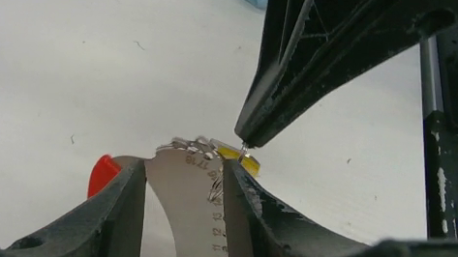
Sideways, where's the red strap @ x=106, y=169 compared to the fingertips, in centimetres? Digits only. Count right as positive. -3.9
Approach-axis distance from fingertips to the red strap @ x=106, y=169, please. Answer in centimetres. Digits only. 2.1
